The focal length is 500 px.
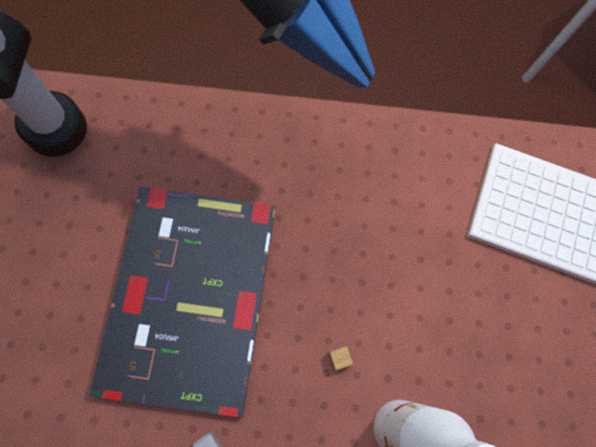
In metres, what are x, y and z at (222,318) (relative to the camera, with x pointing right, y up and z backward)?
(-0.085, -0.106, -0.561)

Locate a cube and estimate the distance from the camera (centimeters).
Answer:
(340, 358), 55.0 centimeters

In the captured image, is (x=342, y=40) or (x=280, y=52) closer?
(x=342, y=40)

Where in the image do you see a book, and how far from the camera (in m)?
(186, 304), 0.563 m

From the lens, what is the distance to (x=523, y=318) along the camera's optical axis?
595mm

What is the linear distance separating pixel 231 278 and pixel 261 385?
0.403 ft

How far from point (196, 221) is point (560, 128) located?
0.493 meters

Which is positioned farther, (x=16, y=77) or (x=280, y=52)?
(x=280, y=52)

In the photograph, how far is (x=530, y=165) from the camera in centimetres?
63.2

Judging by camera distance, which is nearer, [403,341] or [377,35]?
[403,341]

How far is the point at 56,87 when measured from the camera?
0.644m

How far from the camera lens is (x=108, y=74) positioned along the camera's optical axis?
1.499 metres

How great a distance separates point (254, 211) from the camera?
59.8 cm

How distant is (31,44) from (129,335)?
4.344ft

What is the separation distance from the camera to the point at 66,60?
59.21 inches

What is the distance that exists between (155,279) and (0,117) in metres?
0.295

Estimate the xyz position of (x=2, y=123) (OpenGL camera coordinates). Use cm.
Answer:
(-37.0, 12.5, -62.6)

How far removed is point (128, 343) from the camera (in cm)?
54.8

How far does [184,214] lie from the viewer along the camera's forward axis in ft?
1.942
